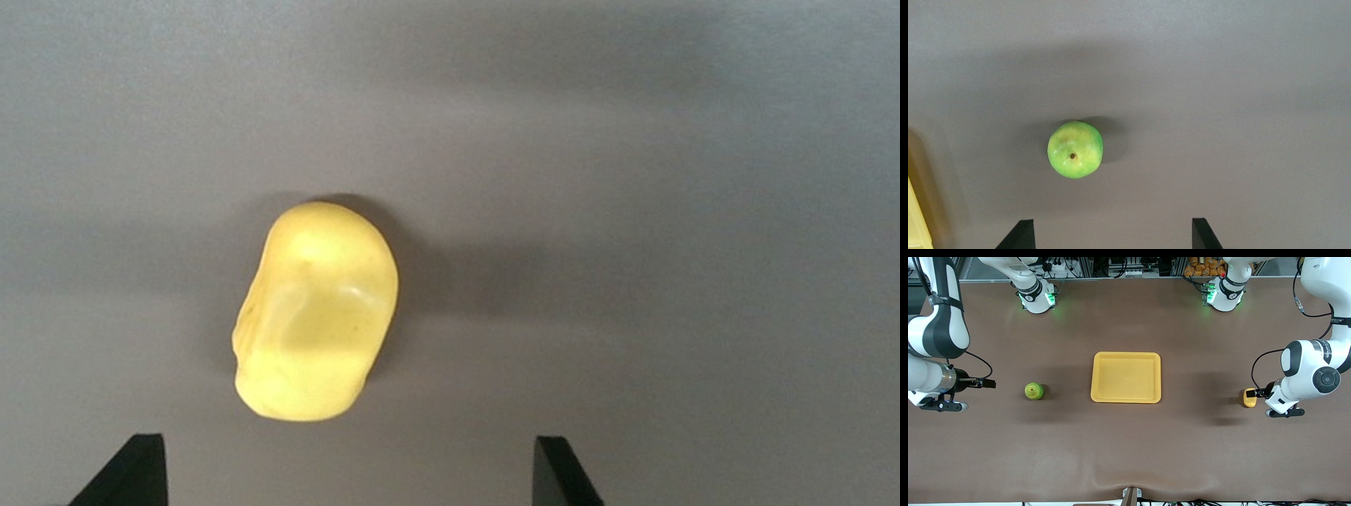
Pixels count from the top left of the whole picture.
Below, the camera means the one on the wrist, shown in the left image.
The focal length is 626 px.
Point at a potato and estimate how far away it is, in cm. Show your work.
Location: (316, 315)
Endpoints: (276, 420), (353, 213)
Size in pixels = √((353 − 276)² + (420 − 213)²) = 221 px
Physical size ≈ 8.3 cm
Depth = focal length × physical size ÷ size in pixels = 626 × 8.3 ÷ 221 = 23.5 cm
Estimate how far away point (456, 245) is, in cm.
25.9
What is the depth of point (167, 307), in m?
0.27
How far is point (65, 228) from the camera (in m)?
0.26
